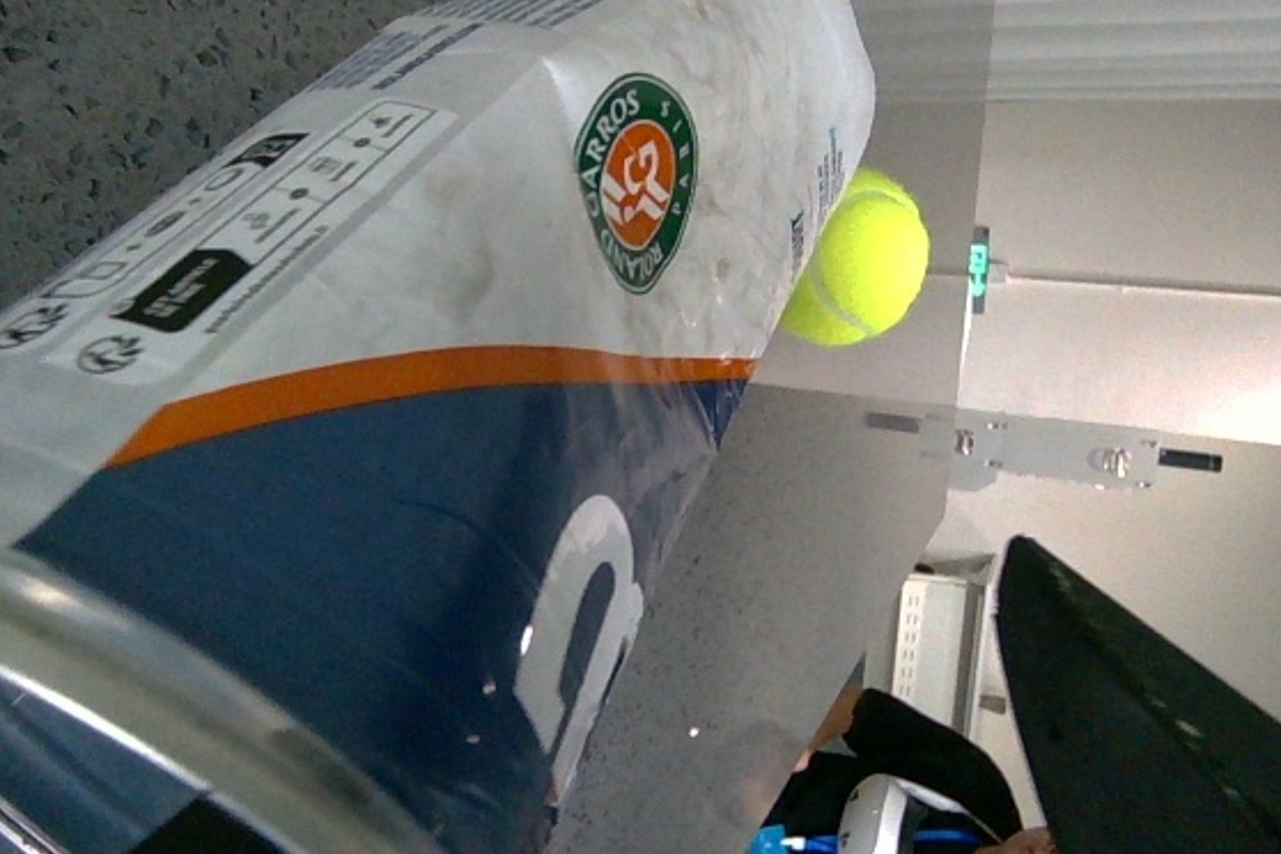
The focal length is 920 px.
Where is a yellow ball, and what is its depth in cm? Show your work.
Location: (862, 276)
Edge pixels: (830, 345), (904, 192)
Size in pixels = sqrt((904 - 830)^2 + (345 - 192)^2) = 170 px
Physical size: about 6.4 cm
Distance = focal length * physical size / size in pixels = 920 * 6.4 / 170 = 34.6 cm
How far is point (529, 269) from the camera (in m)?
0.102
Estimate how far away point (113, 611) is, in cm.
6.0
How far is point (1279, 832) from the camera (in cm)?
6.3
